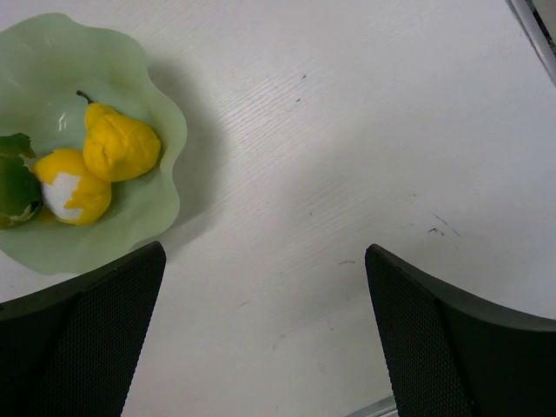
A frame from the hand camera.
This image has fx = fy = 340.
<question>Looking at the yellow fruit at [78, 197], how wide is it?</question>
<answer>50 mm</answer>
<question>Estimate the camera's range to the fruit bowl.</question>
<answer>304 mm</answer>
